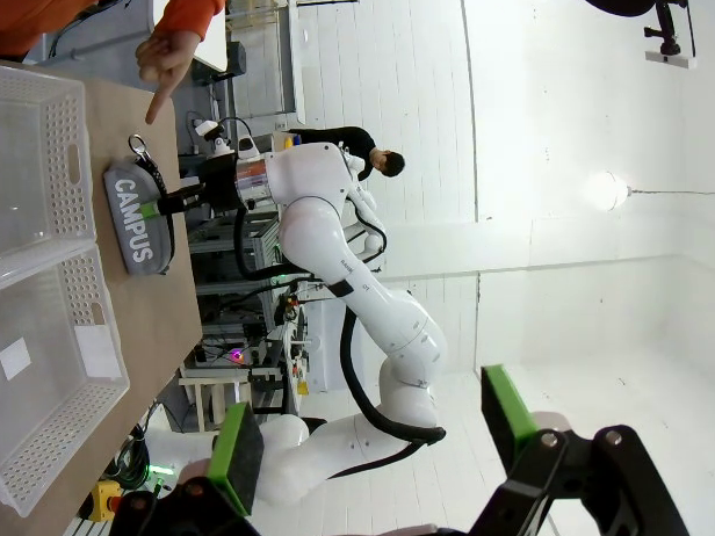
Please compare pixel (395, 485) and pixel (522, 92) and say which is nearer to the camera. Answer: Pixel (395, 485).
I'd like the distance from the camera to pixel (452, 174). Answer: 3.78 m.
How far do you reckon pixel (522, 92) is from pixel (395, 485)? Answer: 3.54 m.
Between pixel (666, 330) and pixel (466, 350), what's the distance? Answer: 2.55 m.
